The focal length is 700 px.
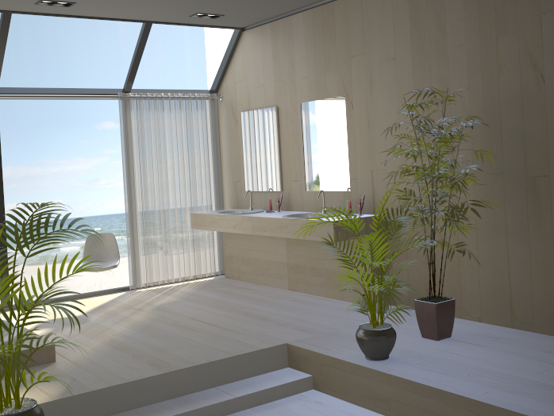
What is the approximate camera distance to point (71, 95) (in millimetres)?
6986

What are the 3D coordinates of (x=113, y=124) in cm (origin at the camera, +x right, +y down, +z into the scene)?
(-408, -209, 1741)

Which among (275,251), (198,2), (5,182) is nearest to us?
(198,2)

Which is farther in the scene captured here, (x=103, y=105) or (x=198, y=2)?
(x=103, y=105)

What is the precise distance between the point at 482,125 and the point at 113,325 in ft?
11.1

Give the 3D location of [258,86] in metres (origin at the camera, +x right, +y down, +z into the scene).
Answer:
(-0.20, -1.30, 7.41)

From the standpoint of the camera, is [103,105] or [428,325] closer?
[428,325]

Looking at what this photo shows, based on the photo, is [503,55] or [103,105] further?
[103,105]

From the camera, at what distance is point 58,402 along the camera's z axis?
4.09m

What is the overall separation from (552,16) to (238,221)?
3.51 m

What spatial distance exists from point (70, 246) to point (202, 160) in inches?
404

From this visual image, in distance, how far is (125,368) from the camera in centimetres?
463

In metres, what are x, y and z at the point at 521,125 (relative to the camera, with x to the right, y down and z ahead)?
(1.70, -0.58, 4.88)

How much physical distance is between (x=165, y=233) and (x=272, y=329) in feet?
8.32

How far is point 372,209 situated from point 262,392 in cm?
218

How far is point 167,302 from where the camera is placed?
6.76 metres

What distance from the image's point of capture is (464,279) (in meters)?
5.42

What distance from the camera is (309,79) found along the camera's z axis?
6712mm

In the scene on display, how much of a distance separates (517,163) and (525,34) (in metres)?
0.89

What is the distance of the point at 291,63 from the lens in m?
6.91

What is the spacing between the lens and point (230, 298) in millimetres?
6782

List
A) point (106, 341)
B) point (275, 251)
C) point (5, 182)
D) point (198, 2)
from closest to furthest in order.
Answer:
point (106, 341) < point (198, 2) < point (275, 251) < point (5, 182)

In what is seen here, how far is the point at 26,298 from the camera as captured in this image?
16.8m
